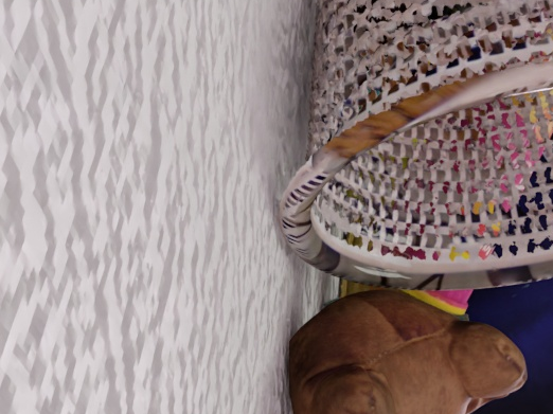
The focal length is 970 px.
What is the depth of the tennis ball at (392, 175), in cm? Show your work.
Opposite edges: (335, 182), (436, 181)
Real span ~ 6.8 cm
Span in pixels = sqrt((436 - 335)**2 + (182 - 181)**2) = 101 px
Depth = focal length * real span / span in pixels = 970 * 6.8 / 101 = 65.3 cm
